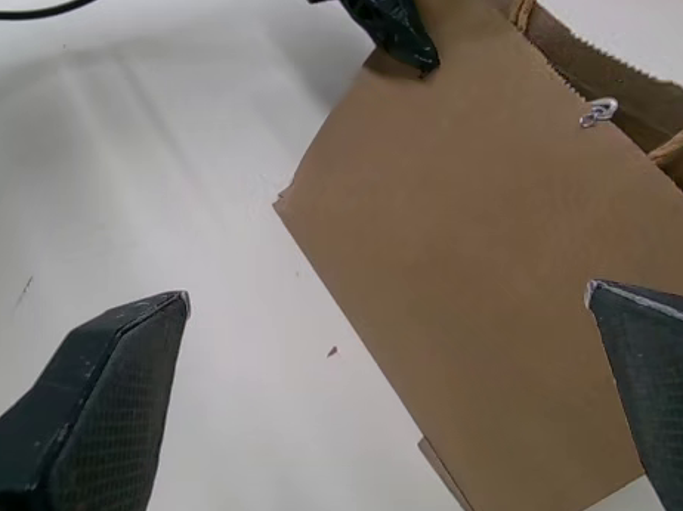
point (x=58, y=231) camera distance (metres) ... 0.298
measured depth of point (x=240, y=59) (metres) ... 0.375
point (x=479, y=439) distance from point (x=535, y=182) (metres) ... 0.109
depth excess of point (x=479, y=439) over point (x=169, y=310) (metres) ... 0.150
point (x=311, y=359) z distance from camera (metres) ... 0.276
